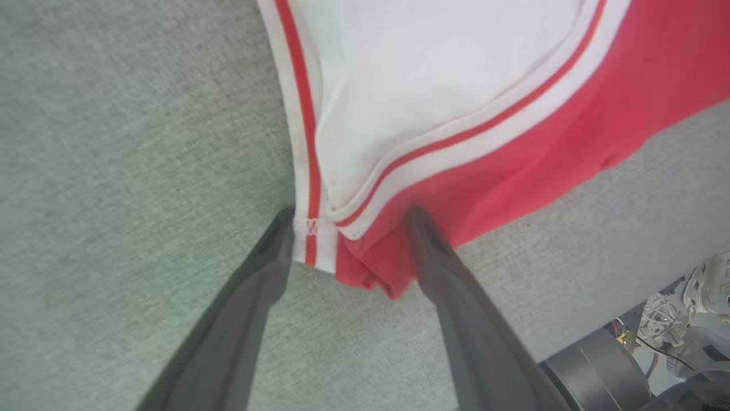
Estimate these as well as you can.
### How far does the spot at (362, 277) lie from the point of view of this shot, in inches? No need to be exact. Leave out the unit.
4

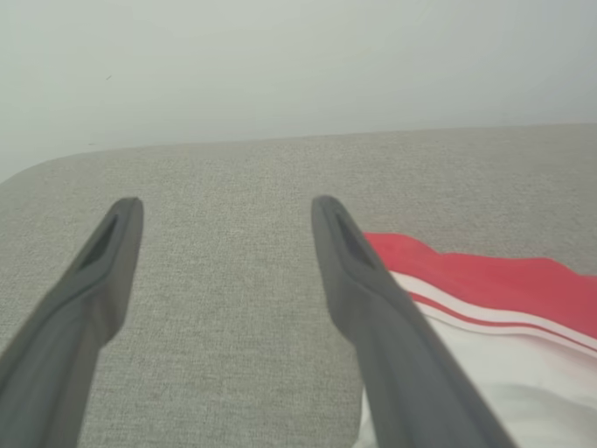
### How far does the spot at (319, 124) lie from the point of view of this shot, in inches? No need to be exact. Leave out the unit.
26

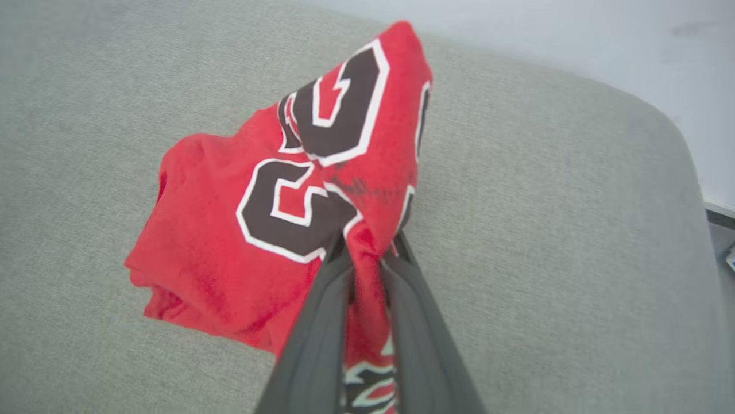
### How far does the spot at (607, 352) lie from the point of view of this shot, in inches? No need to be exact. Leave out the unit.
8

